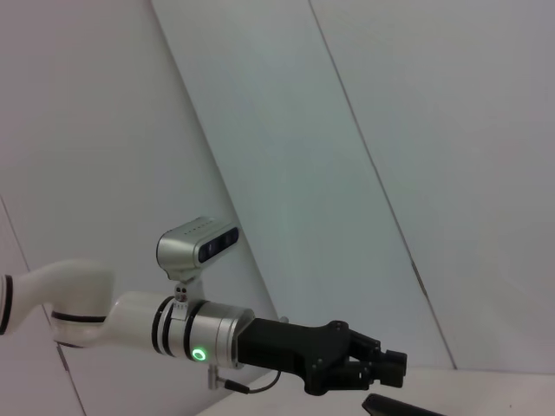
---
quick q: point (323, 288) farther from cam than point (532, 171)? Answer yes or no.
Yes.
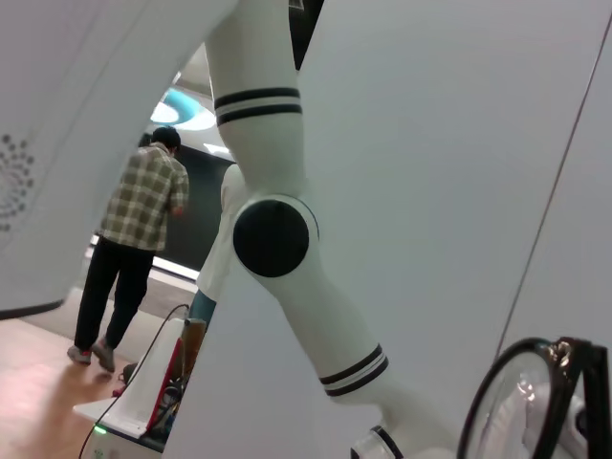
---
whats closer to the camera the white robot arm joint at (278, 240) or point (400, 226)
The white robot arm joint at (278, 240).
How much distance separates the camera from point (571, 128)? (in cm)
73.0 cm.
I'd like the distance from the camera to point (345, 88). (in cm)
75.8 cm.
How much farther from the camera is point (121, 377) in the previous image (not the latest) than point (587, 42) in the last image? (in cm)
11.9 cm.
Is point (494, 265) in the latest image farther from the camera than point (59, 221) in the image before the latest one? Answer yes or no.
No.
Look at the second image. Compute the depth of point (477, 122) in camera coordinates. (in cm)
74.0 cm.
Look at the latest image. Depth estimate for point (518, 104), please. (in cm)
73.7 cm.
